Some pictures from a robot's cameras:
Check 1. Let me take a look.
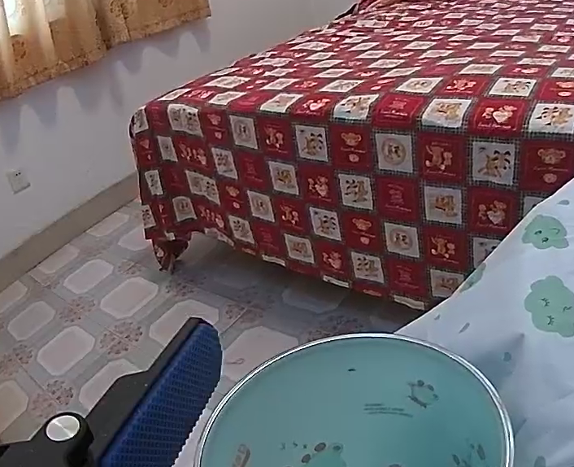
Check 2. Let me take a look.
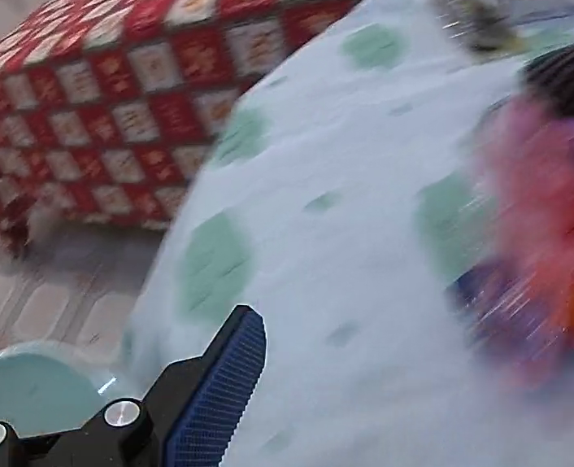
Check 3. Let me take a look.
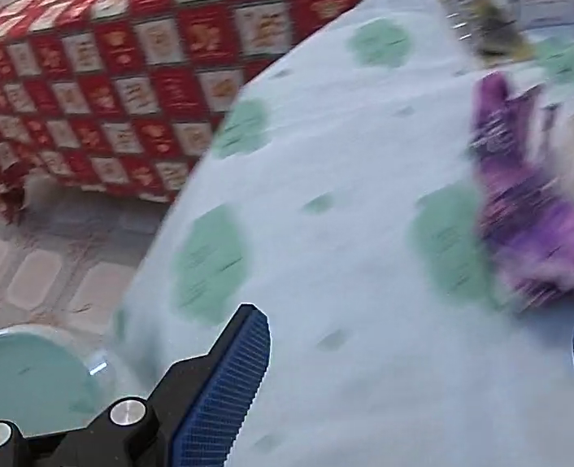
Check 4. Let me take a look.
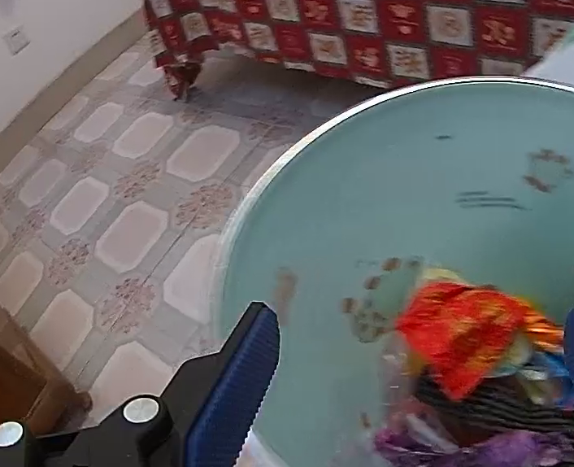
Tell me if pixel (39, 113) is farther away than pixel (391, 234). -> yes
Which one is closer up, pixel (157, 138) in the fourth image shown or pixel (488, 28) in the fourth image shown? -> pixel (488, 28) in the fourth image shown
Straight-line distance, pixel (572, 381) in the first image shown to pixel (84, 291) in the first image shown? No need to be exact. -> approximately 1.8 m
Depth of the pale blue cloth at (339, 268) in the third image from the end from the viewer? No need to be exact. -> approximately 0.2 m
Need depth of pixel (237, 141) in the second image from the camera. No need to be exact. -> approximately 0.3 m
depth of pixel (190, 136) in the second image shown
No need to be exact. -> approximately 0.8 m
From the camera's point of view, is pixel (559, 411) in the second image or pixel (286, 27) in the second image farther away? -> pixel (286, 27) in the second image
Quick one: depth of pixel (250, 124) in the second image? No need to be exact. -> approximately 0.3 m
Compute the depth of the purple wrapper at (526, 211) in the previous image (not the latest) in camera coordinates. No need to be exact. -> approximately 0.2 m
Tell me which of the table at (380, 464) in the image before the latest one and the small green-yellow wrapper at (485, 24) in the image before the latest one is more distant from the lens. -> the small green-yellow wrapper
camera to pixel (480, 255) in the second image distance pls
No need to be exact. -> approximately 0.2 m
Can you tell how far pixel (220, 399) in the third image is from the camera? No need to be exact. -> approximately 0.1 m
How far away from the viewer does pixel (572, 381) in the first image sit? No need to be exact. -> approximately 0.3 m
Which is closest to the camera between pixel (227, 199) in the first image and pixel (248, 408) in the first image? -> pixel (248, 408) in the first image
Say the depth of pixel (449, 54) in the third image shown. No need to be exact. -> approximately 0.3 m
